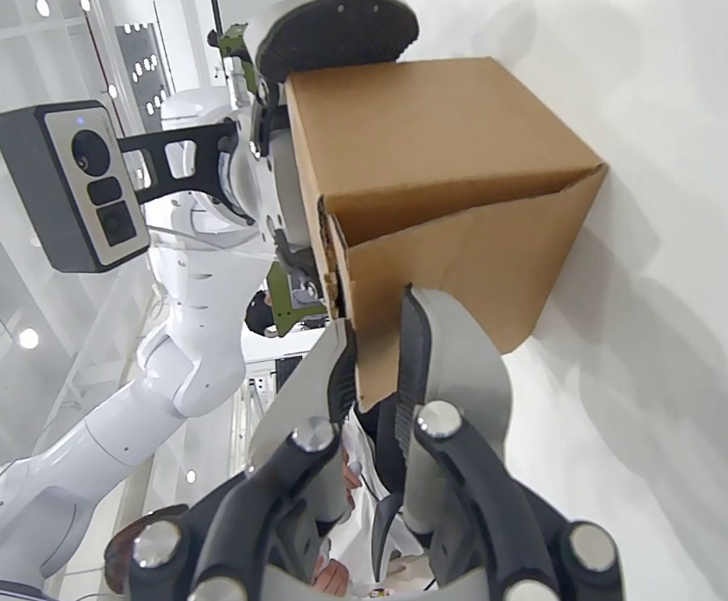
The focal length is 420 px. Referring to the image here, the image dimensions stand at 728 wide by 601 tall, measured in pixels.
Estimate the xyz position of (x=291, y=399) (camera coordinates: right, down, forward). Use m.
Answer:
(-0.017, 0.022, 0.097)

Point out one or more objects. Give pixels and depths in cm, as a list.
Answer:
- carton (443, 164): 11.2 cm

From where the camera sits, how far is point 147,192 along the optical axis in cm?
22.6

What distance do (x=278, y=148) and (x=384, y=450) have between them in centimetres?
72.8

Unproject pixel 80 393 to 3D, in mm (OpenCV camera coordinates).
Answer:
(-3273, 1051, 4924)

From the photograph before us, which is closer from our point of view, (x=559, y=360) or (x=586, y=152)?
(x=586, y=152)

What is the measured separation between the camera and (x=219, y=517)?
0.228ft

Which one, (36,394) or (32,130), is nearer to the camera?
(32,130)

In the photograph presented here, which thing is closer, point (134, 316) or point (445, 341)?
point (445, 341)

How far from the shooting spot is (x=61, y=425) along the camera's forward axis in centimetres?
460.7

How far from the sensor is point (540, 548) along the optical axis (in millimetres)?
60

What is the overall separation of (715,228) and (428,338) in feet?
0.22

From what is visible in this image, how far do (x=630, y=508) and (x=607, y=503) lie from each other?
0.01 metres

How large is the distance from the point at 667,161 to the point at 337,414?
0.10 meters

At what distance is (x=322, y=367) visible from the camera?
0.10 m

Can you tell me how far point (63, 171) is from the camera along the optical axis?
0.579ft

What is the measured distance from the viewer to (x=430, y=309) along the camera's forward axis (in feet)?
0.34

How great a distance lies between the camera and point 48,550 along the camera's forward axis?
484 mm
